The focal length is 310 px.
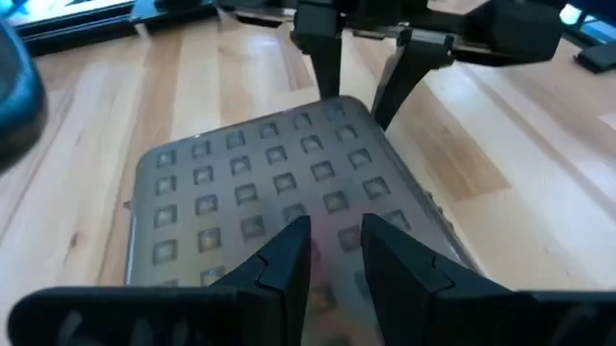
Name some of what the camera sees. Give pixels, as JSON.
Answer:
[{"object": "lid", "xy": [260, 183]}]

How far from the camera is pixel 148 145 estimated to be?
0.802ft

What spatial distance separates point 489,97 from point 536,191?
0.086 metres

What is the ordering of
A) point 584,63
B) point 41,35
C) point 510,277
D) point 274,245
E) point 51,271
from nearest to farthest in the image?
point 274,245 < point 510,277 < point 51,271 < point 584,63 < point 41,35

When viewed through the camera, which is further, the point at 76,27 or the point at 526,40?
the point at 76,27

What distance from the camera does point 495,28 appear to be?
0.496 ft

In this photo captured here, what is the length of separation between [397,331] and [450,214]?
0.115m

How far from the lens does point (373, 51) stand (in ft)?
0.952

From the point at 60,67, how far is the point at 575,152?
0.487m

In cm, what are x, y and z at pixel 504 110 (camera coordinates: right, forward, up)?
(13.8, 21.9, 4.7)

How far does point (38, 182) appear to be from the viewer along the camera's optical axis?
0.771 feet

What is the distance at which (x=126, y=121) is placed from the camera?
0.882 ft

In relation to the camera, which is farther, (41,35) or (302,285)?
(41,35)

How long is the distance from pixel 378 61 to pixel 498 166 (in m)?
0.143

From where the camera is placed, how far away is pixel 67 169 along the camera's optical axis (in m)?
0.239

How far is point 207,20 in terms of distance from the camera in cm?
37.7

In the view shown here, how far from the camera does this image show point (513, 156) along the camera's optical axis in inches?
7.59

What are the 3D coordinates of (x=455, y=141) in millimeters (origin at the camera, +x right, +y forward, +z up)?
(97, 206, 23)
